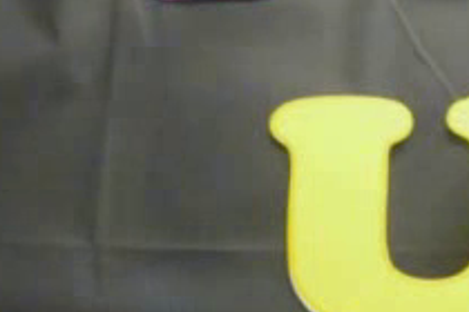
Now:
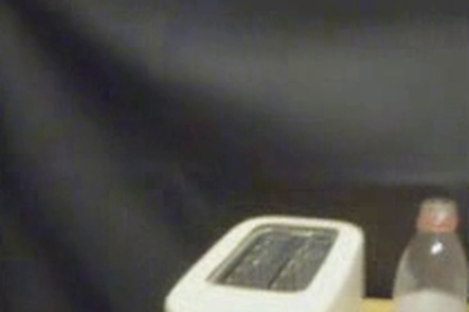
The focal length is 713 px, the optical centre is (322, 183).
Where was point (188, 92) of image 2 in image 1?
out of view
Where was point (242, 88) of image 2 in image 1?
out of view
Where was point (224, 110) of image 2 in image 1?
out of view
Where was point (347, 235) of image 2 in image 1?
out of view
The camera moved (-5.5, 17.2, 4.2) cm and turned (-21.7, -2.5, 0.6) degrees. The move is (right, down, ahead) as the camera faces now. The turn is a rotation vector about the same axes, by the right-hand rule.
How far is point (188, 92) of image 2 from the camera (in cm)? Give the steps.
In image 1: out of view, so can't triangulate
Depth ≈ 81.9 cm
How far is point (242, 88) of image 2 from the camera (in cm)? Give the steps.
In image 1: out of view, so can't triangulate
Depth ≈ 81.2 cm
